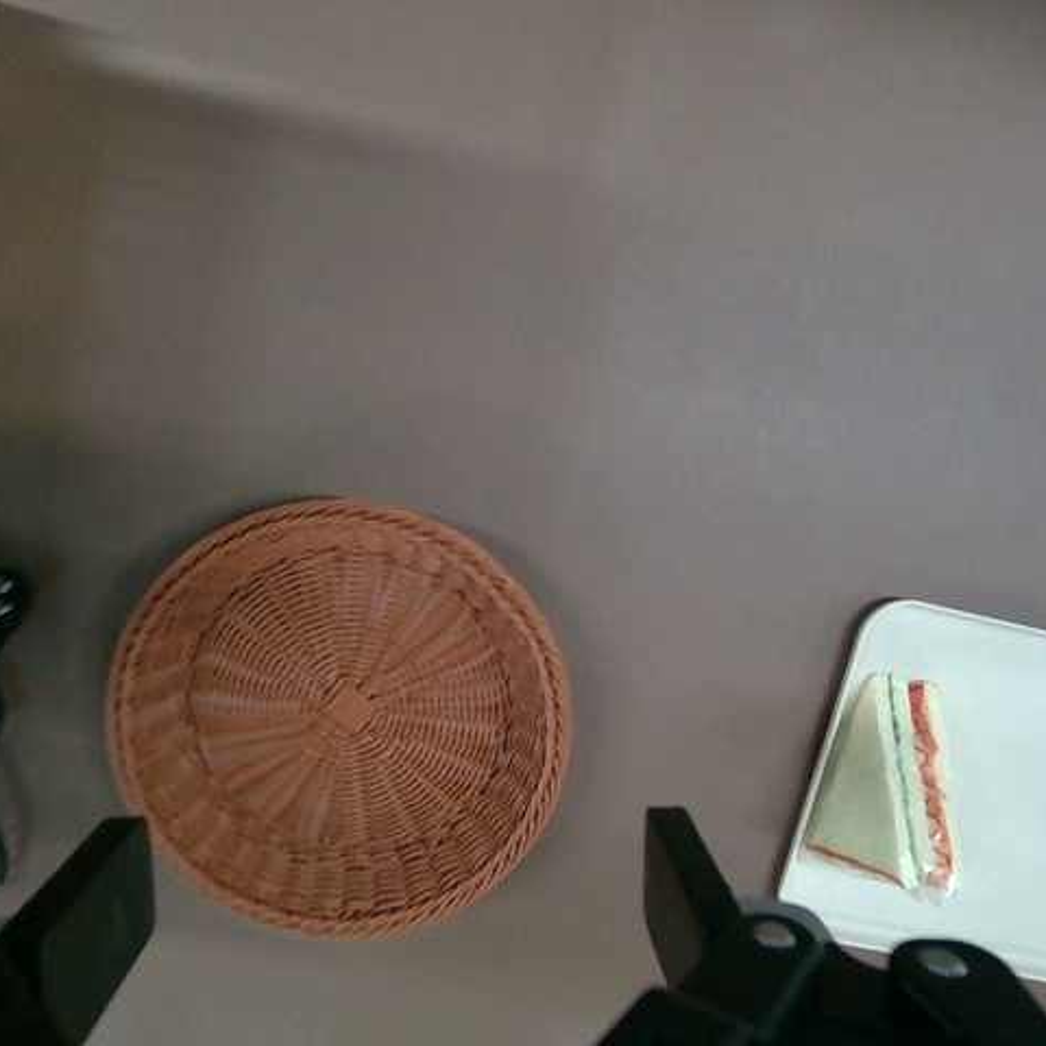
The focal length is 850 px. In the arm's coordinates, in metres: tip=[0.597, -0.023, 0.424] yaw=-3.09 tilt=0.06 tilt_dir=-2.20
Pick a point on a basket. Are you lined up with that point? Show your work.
Basket: at (343, 718)
Where the gripper would land: (470, 550)
Gap right in the image ≈ -0.089 m
Gap up in the image ≈ -0.120 m
Image right, in the arm's axes = (cos(yaw), sin(yaw)) = (cos(-3.09), sin(-3.09)) = (-0.999, -0.052)
Image up, in the arm's axes = (-sin(yaw), cos(yaw)) = (0.052, -0.999)
Move = gap right × image right + gap up × image up = -0.089 × (-0.999, -0.052) + (-0.120) × (0.052, -0.999) = (0.083, 0.125) m
Goal = tip + move = (0.597, -0.023) + (0.083, 0.125) = (0.680, 0.102) m
Distance to move = √(0.083² + 0.125²) = 0.150 m
Lined up (within 0.02 m)? 0.150 ≥ 0.02, so no
